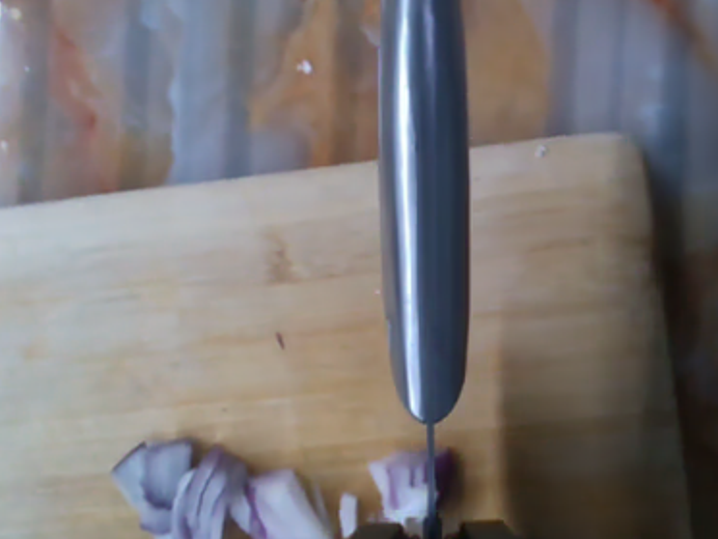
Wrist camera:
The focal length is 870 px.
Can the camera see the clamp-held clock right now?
no
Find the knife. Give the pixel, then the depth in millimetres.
(x=425, y=184), 152 mm
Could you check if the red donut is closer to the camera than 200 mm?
This photo doesn't show any red donut.
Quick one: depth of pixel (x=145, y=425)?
approximately 320 mm
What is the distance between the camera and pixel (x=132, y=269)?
approximately 321 mm
